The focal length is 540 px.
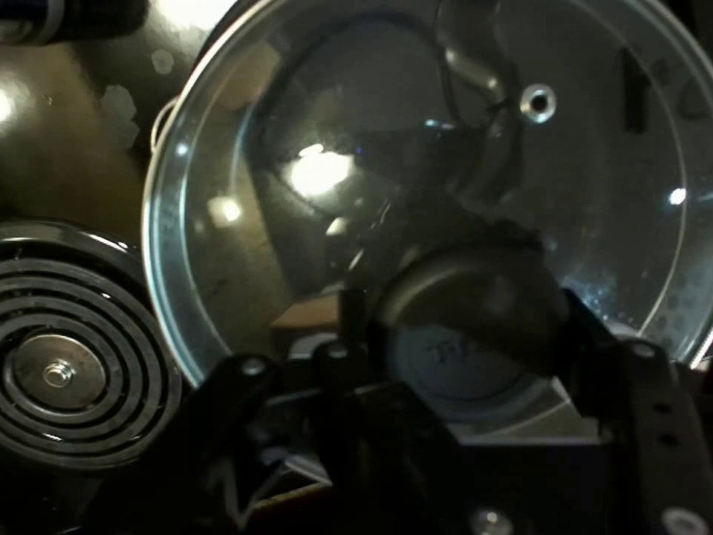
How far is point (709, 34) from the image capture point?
0.25m

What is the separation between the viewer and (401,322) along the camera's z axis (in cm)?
14.4

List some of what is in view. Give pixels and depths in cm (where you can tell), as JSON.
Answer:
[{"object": "lid", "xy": [607, 157]}, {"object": "bare coil burner", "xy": [58, 372], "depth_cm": 32.5}]

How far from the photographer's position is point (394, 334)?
5.70 inches

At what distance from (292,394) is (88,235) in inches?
9.25

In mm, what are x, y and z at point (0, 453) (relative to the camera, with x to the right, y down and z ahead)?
(-238, 125, 365)

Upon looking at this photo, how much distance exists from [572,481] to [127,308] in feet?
0.93

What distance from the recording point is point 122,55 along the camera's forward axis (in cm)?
26.7

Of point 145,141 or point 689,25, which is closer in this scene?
point 689,25

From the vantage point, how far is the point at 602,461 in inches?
3.49

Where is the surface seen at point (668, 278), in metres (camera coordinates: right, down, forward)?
(0.108, 0.004, 0.188)

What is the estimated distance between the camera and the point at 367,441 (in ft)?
0.28

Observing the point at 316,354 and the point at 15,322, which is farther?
the point at 15,322

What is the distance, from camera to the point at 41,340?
321mm

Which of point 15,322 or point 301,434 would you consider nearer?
point 301,434

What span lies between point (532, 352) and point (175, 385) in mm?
246

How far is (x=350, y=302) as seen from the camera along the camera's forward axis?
6.02 inches

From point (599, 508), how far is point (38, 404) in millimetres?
353
